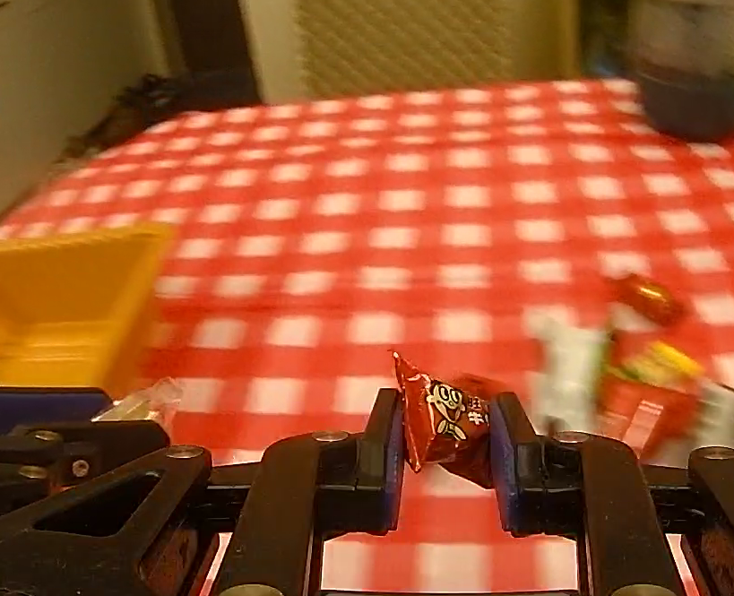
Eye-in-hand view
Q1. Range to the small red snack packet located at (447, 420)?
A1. About 13.2 centimeters.

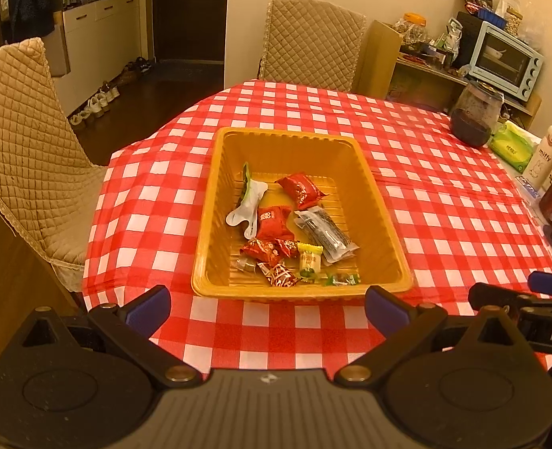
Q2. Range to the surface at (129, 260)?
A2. About 32.9 centimeters.

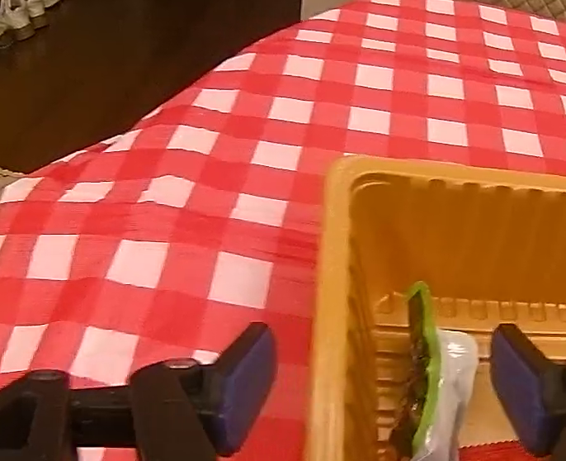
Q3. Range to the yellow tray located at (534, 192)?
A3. About 27.1 centimeters.

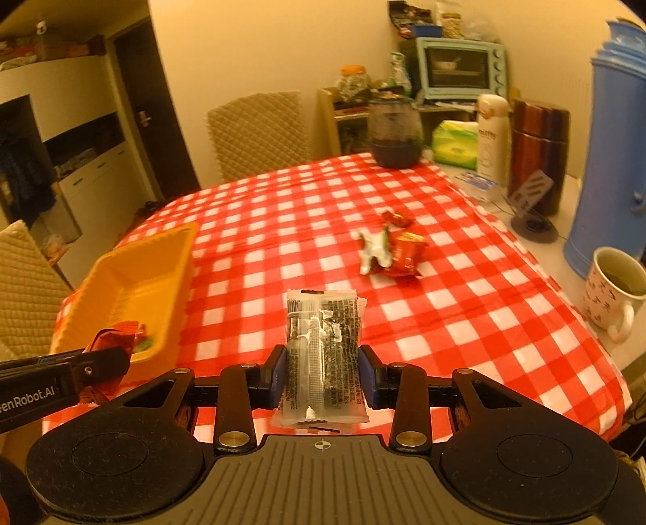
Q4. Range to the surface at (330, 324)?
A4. About 14.7 centimeters.

